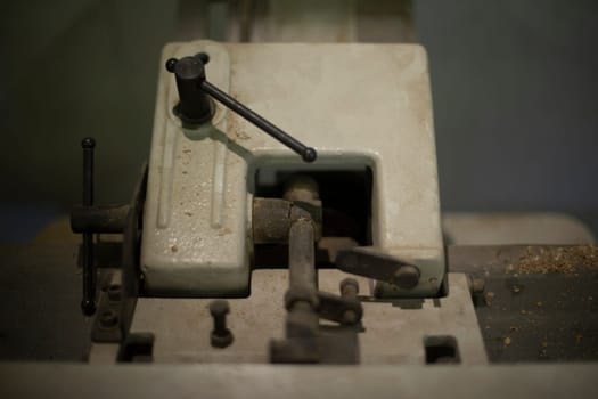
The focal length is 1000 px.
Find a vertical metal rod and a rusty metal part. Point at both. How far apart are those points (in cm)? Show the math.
Vertical metal rod: pixel (88, 235), depth ≈ 93.3 cm
Rusty metal part: pixel (302, 281), depth ≈ 85.6 cm
Difference across the image ≈ 20.3 cm
Depth difference = 93.3 − 85.6 = 7.7 cm
Straight-line distance = √(difference across the image² + depth difference²) = √(20.3² + 7.7²) = 21.7 cm
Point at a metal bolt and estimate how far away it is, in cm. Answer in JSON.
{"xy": [220, 324], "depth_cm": 86.4}
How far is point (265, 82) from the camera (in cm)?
96.8
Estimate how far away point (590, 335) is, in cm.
92.8
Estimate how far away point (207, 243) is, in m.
0.899
